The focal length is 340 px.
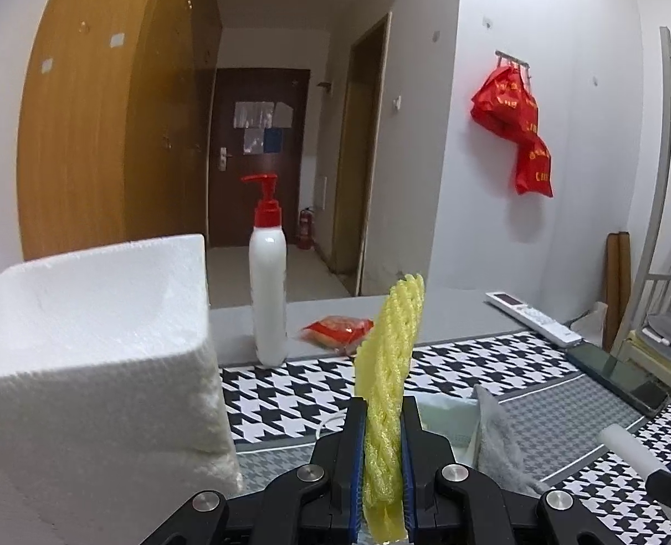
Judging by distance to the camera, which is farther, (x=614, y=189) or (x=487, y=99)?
(x=614, y=189)

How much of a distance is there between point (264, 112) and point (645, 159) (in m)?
3.55

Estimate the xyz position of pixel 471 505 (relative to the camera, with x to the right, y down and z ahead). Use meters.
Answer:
(0.028, 0.049, 0.055)

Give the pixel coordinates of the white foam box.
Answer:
(73,376)

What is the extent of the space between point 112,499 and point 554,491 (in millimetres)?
147

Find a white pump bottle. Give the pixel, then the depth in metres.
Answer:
(266,287), 0.332 metres

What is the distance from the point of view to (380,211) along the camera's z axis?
1954mm

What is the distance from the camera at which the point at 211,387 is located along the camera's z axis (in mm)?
105

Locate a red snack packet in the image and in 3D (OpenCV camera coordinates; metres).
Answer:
(336, 331), at (0.000, 0.070, 0.402)

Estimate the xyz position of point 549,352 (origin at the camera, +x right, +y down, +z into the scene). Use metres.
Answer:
(0.298, 0.106, 0.401)

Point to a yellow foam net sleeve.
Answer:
(389, 359)

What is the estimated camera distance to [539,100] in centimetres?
128.7

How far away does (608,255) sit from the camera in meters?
1.71

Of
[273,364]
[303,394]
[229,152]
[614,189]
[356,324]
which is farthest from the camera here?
[229,152]

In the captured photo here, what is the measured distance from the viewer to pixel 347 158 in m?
2.71

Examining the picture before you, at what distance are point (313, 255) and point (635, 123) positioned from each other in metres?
3.15

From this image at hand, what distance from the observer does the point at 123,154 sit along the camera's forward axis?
1089 mm

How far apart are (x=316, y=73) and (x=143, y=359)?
4026 mm

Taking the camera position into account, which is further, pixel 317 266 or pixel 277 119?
pixel 277 119

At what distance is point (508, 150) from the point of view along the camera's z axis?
133.9 cm

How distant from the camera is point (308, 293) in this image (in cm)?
257.0
